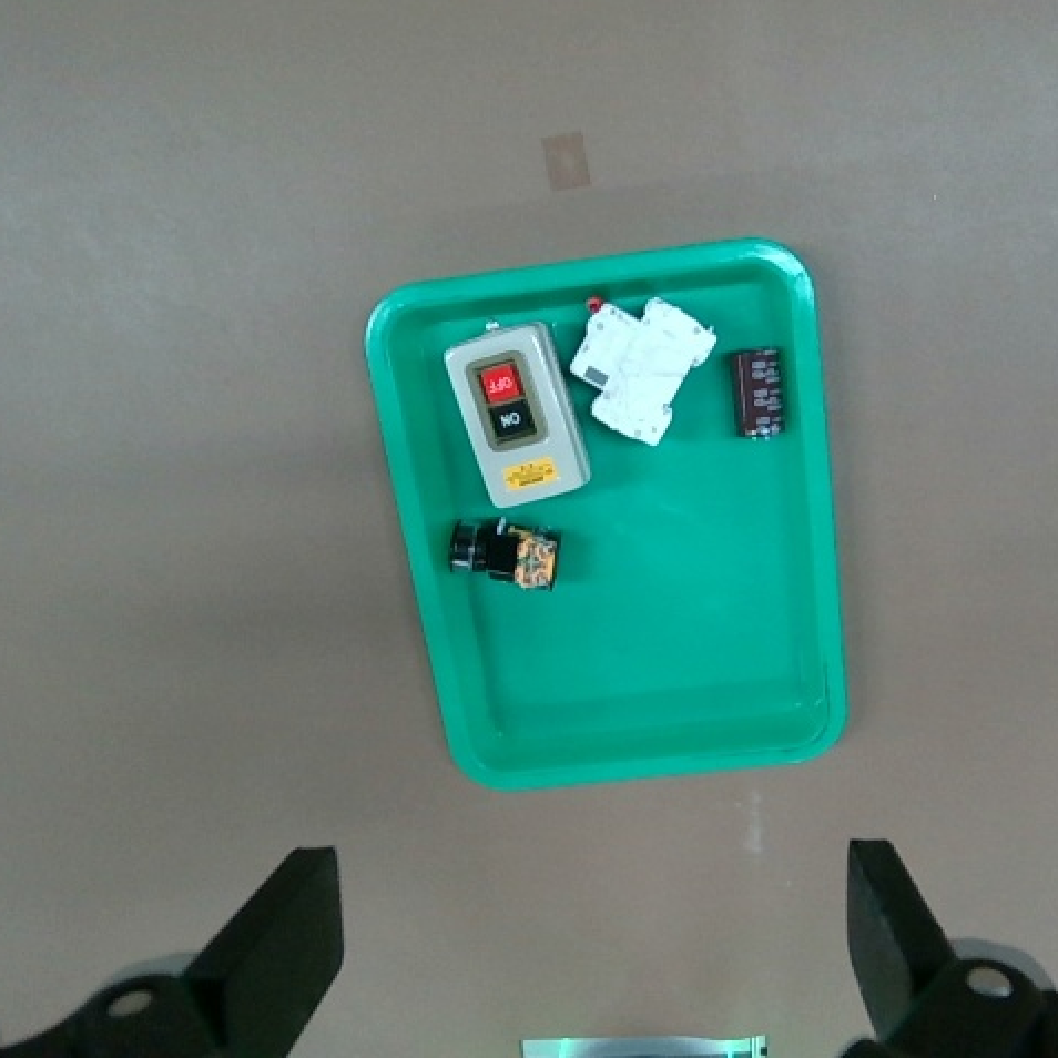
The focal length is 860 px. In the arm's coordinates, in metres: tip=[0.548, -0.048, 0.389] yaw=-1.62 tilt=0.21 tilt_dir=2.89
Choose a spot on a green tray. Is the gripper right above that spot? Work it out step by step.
Green tray: at (682, 648)
Spot straight below the gripper: (660, 454)
Offset right in the image ≈ 0.013 m
Offset up in the image ≈ -0.133 m
Image right, in the arm's axes = (cos(yaw), sin(yaw)) = (cos(-1.62), sin(-1.62)) = (-0.049, -0.999)
Image up, in the arm's axes = (-sin(yaw), cos(yaw)) = (0.999, -0.049)
Move = offset right × image right + offset up × image up = 0.013 × (-0.049, -0.999) + (-0.133) × (0.999, -0.049) = (-0.134, -0.006) m
New position = tip + move = (0.548, -0.048) + (-0.134, -0.006) = (0.414, -0.054) m
Length of the move = √((-0.134)² + (-0.006)²) = 0.134 m
Lined up (within 0.02 m)? 0.134 ≥ 0.02, so no
